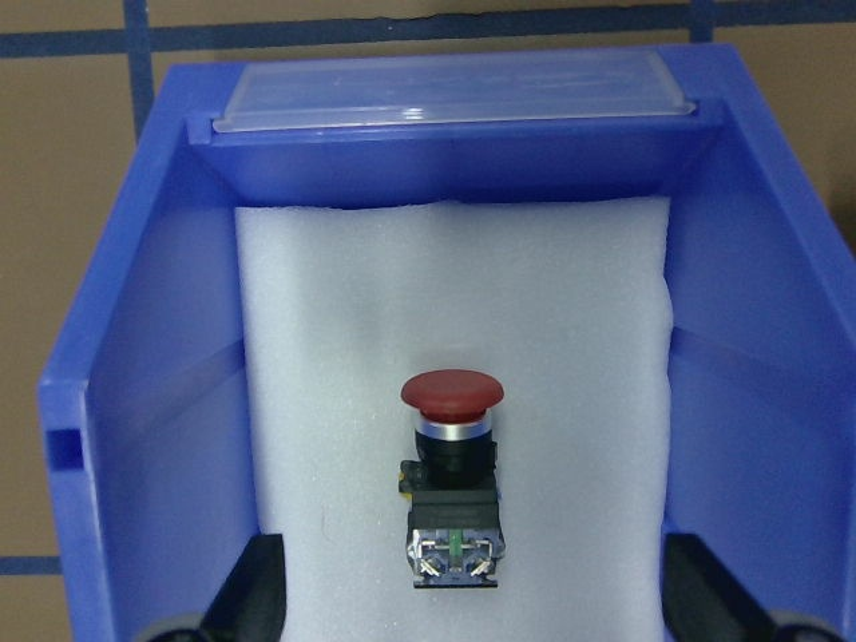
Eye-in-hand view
The displacement from the fingertips to the red button seen at (447, 395) in the end-effector frame is 0.7 cm to the left, 2.5 cm up and 6.4 cm forward.
The fingertips will meet the blue bin seen at (143, 388) after a gripper-frame move of 9.3 cm to the left, 3.8 cm up and 1.7 cm forward.
